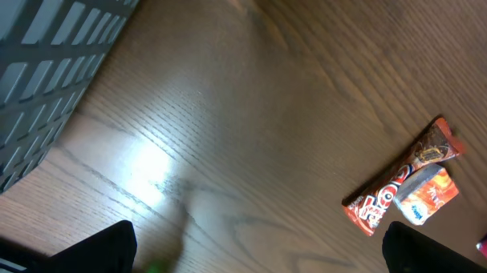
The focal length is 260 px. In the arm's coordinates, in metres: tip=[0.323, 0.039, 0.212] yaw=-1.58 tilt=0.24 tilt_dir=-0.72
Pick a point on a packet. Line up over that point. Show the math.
Packet: pixel (437, 146)
Going straight down, the gripper lands at: (228, 121)
Error right in the image ≈ 0.256 m
Error up in the image ≈ -0.031 m
Image right, in the arm's axes = (cos(yaw), sin(yaw)) = (cos(-1.58), sin(-1.58)) = (-0.009, -1.000)
Image up, in the arm's axes = (-sin(yaw), cos(yaw)) = (1.000, -0.009)
Move = error right × image right + error up × image up = 0.256 × (-0.009, -1.000) + (-0.031) × (1.000, -0.009) = (-0.033, -0.256) m
New position = tip + move = (0.323, 0.039) + (-0.033, -0.256) = (0.290, -0.217) m
Distance to move = √((-0.033)² + (-0.256)²) = 0.258 m
Already lined up (within 0.02 m)? 0.258 ≥ 0.02, so no
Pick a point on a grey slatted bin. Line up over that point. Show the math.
Grey slatted bin: pixel (59, 33)
Going straight down, the gripper lands at: (228, 121)
Error right in the image ≈ -0.103 m
Error up in the image ≈ 0.078 m
Image right, in the arm's axes = (cos(yaw), sin(yaw)) = (cos(-1.58), sin(-1.58)) = (-0.009, -1.000)
Image up, in the arm's axes = (-sin(yaw), cos(yaw)) = (1.000, -0.009)
Move = error right × image right + error up × image up = -0.103 × (-0.009, -1.000) + 0.078 × (1.000, -0.009) = (0.079, 0.102) m
New position = tip + move = (0.323, 0.039) + (0.079, 0.102) = (0.402, 0.141) m
Distance to move = √(0.079² + 0.102²) = 0.129 m
Already lined up (within 0.02 m)? 0.129 ≥ 0.02, so no
